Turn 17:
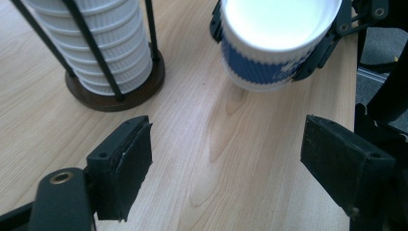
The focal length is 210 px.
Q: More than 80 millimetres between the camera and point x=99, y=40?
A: Yes.
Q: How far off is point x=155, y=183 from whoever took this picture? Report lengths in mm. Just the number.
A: 181
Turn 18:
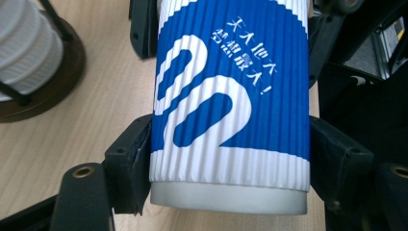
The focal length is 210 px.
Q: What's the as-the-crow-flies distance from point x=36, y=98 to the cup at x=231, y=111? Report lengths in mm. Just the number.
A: 166
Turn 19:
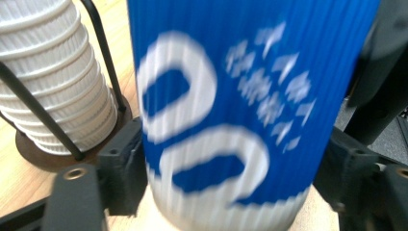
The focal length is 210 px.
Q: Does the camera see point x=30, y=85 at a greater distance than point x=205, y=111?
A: Yes.
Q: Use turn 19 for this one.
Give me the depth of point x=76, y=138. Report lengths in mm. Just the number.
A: 174
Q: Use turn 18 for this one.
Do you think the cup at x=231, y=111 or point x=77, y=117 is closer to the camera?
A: cup at x=231, y=111
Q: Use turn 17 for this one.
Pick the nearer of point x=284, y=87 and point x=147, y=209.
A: point x=147, y=209
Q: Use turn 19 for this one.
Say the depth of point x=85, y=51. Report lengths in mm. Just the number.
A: 149
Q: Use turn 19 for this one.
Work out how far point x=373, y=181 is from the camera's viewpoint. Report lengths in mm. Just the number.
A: 64
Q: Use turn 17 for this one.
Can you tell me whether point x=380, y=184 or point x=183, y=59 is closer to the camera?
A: point x=380, y=184
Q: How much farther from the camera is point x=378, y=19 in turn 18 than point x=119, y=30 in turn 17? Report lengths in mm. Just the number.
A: 196
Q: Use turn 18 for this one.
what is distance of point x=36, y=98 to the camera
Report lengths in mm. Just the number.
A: 155
